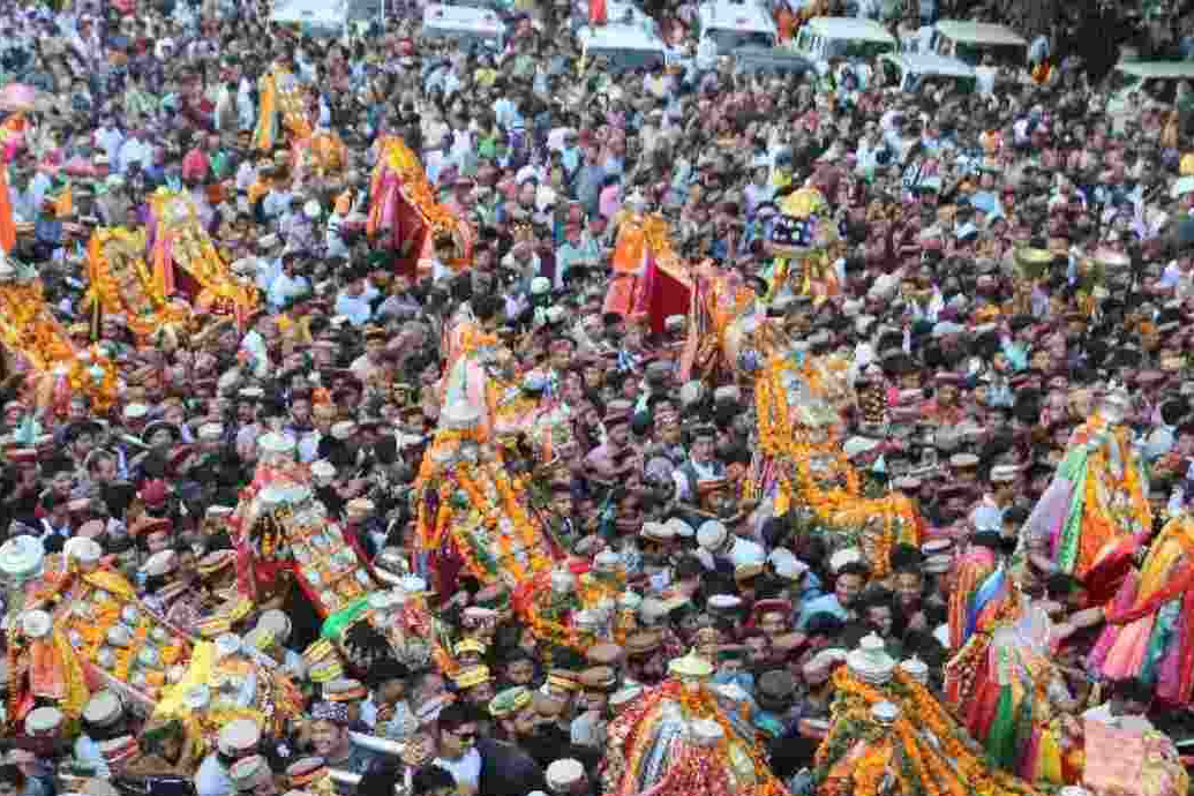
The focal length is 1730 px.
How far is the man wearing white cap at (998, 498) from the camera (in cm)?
846.9
